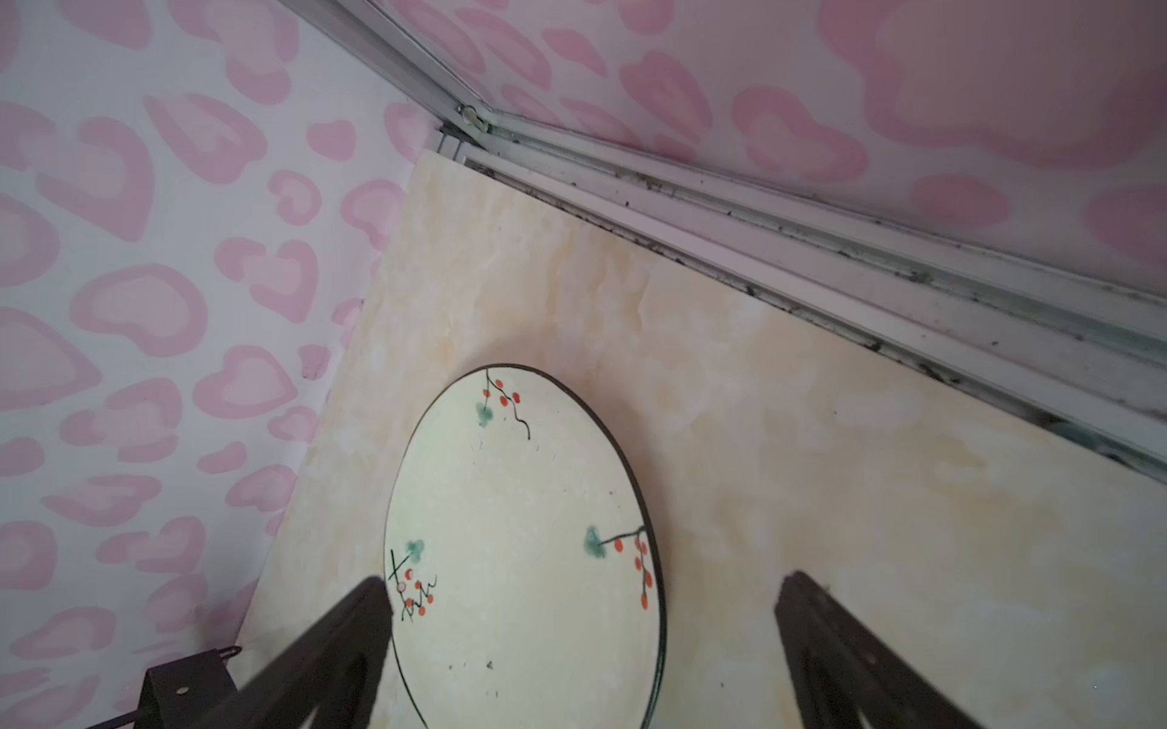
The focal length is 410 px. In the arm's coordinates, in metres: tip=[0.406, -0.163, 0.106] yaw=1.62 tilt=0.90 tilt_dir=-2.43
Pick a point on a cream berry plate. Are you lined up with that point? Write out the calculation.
Cream berry plate: pixel (520, 545)
Where the gripper would land if lowered vertically: (718, 533)
Offset right in the image: about -0.111 m
Offset up in the image: about -0.017 m
Image right, in the arm's axes = (cos(yaw), sin(yaw)) = (cos(1.62), sin(1.62)) = (-0.049, 0.999)
Image up, in the arm's axes = (-sin(yaw), cos(yaw)) = (-0.999, -0.049)
Move = offset right * image right + offset up * image up = -0.111 * (-0.049, 0.999) + (-0.017) * (-0.999, -0.049) = (0.022, -0.110) m
New position = tip + move = (0.406, -0.163) + (0.022, -0.110) = (0.428, -0.273) m
Length of the move = sqrt(0.022^2 + (-0.110)^2) = 0.112 m
Lined up (within 0.02 m)? 0.112 >= 0.02, so no
